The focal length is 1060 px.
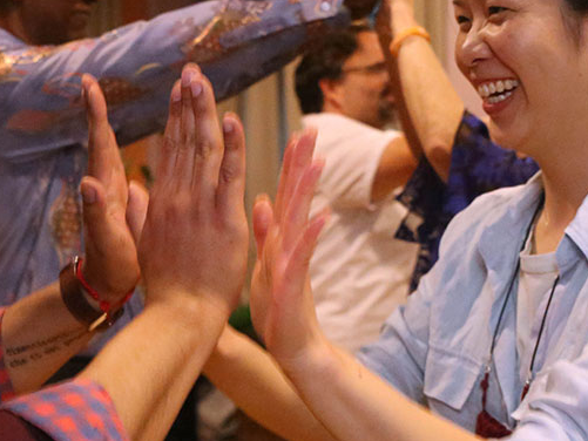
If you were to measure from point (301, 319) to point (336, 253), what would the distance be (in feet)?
6.05

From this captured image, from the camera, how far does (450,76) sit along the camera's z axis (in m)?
5.68

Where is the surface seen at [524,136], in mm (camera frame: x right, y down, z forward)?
(293, -108, 1390)

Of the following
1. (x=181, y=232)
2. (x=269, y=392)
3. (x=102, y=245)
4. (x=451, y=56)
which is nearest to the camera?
(x=181, y=232)

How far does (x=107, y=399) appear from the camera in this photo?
858mm

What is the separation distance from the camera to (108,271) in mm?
1228

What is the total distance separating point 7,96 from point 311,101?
158 cm

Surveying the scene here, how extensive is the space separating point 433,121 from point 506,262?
2.43ft

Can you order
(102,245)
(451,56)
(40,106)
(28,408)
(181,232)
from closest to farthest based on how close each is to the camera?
(28,408) → (181,232) → (102,245) → (40,106) → (451,56)

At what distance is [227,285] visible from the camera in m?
1.01

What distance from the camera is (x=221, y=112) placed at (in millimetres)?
5553

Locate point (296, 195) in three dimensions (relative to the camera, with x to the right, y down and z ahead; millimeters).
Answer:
(2, -26, 1085)

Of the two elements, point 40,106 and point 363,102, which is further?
point 363,102

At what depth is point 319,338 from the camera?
43.9 inches

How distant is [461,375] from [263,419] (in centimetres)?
28

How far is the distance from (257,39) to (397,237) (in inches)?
26.3

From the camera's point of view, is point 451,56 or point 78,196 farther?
point 451,56

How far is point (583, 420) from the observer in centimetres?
115

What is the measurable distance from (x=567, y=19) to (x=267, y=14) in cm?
65

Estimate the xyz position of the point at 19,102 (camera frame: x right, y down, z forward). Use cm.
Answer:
(-51, -22, 191)

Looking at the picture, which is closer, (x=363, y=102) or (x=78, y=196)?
(x=78, y=196)

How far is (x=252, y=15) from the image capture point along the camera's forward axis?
186cm

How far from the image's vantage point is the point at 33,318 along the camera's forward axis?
1.31m
